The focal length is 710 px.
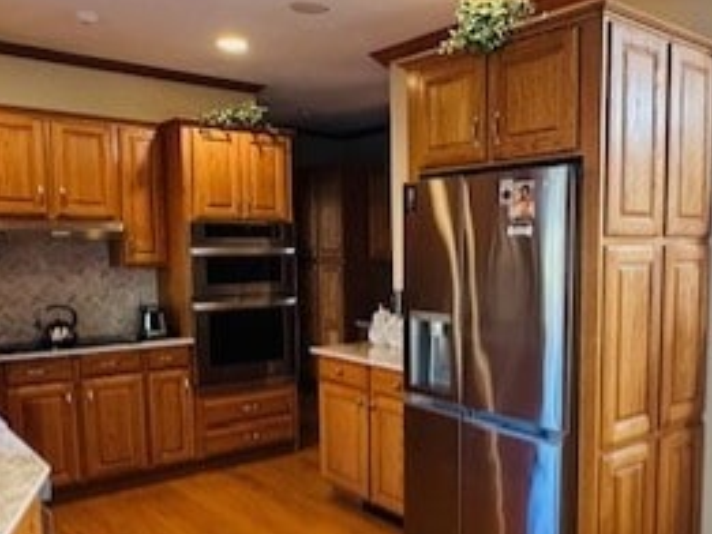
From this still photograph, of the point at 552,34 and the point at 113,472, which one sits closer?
the point at 552,34

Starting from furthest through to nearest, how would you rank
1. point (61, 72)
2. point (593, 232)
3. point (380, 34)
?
point (61, 72) → point (380, 34) → point (593, 232)

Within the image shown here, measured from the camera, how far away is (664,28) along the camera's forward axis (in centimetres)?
264

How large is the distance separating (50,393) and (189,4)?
2394 millimetres

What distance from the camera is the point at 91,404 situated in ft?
15.3

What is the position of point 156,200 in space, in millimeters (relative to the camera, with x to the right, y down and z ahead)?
(-1304, -433, 5246)

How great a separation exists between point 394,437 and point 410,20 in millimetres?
2321

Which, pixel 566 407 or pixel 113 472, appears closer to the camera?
pixel 566 407

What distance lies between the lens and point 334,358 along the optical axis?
4256mm

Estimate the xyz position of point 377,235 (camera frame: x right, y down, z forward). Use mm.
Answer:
(303, -296, 7437)

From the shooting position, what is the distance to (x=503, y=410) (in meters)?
2.75

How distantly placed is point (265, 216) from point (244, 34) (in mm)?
1335

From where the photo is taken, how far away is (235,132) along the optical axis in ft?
17.1

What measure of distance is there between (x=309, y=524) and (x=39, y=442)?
66.7 inches

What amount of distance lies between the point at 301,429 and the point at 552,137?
3885mm

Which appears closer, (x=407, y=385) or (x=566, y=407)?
(x=566, y=407)

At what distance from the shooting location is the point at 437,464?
3057mm

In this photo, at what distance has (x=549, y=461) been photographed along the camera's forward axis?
2.57m

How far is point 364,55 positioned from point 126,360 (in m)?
2.51

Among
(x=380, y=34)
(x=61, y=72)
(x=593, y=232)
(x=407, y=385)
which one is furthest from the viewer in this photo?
(x=61, y=72)

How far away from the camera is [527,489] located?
2.65 metres

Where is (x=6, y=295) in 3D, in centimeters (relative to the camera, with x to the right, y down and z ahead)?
(-218, 22, 502)

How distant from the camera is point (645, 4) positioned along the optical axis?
3195 millimetres
